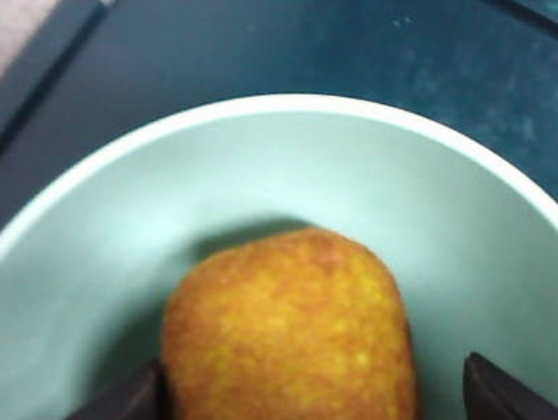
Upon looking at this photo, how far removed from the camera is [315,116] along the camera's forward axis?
0.120 metres

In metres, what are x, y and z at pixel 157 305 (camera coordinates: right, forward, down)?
(-0.028, 0.150, 0.022)

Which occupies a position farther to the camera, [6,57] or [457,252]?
[6,57]

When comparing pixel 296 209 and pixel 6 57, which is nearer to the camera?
pixel 296 209

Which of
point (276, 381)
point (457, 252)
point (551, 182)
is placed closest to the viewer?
point (276, 381)

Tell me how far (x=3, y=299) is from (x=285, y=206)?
6.2cm

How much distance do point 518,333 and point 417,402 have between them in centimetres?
2.6

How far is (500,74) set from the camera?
0.187 meters

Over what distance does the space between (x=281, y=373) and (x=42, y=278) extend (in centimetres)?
4.7

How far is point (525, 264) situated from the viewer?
0.401ft

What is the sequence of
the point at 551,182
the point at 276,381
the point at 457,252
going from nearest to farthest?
1. the point at 276,381
2. the point at 457,252
3. the point at 551,182

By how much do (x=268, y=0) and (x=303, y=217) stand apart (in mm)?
79

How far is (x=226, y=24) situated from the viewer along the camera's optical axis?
0.190 meters

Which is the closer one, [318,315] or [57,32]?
[318,315]

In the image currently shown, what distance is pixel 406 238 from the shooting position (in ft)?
0.471

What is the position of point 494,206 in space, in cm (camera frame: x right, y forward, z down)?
(4.2, 12.1, -0.1)

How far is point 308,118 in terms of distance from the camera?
0.121m

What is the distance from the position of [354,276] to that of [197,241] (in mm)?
41

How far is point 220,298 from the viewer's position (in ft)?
0.392

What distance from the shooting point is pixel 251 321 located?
116mm

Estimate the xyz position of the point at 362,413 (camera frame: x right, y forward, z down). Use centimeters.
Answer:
(1.5, 11.2, 3.7)

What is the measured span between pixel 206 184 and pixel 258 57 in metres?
0.066

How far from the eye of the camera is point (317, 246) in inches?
5.05
